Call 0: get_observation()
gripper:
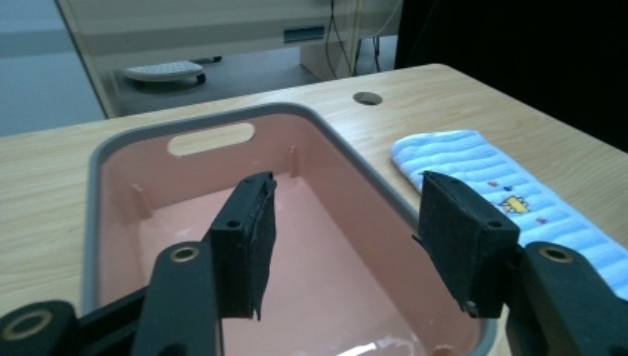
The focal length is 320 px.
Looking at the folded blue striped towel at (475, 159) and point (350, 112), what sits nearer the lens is the folded blue striped towel at (475, 159).
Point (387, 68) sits 1921 mm from the camera.
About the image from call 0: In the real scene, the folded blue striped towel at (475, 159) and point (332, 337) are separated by 274 mm, point to point.
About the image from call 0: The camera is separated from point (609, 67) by 896 mm.
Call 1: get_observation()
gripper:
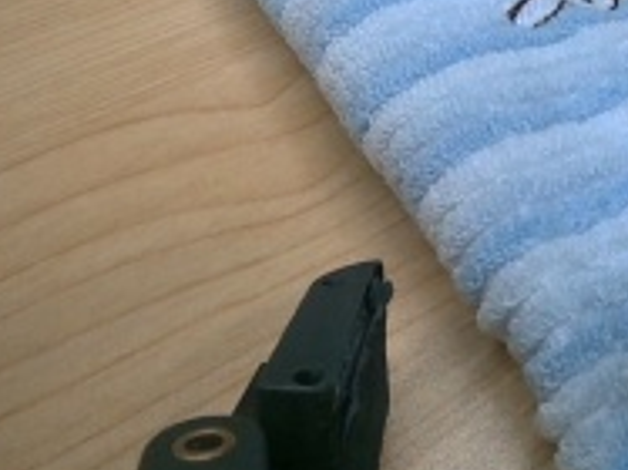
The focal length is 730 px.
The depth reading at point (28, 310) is 130 mm.
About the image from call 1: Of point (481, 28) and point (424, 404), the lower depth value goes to point (424, 404).
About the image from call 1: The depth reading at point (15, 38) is 173 mm.
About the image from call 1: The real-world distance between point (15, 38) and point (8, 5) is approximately 12 mm.
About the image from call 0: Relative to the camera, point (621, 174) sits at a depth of 404 mm.
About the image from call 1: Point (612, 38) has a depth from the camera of 130 mm.
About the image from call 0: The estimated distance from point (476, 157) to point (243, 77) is 1726 mm.
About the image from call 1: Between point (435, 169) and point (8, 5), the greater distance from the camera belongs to point (8, 5).
